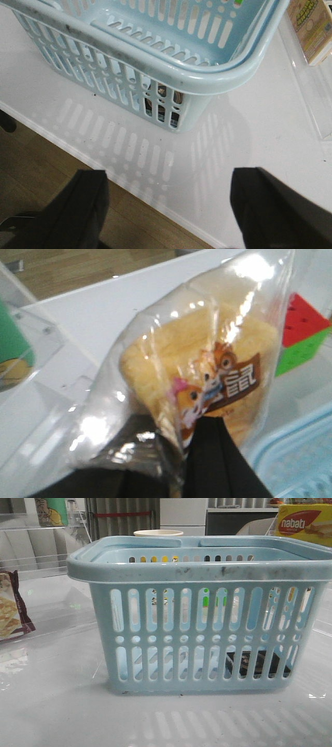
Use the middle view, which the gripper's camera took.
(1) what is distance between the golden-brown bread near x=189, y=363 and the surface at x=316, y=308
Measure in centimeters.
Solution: About 57.3 centimeters, straight-line.
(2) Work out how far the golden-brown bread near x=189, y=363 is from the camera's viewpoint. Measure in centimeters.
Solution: That's 10.8 centimeters.
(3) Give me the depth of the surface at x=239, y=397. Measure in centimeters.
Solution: The camera is 12.7 centimeters from the surface at x=239, y=397.
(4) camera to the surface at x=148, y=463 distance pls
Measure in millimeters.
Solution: 85 millimeters or so.
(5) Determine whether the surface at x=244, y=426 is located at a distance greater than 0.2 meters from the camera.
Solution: Nope.
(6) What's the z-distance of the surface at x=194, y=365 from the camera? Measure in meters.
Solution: Its depth is about 0.109 meters.
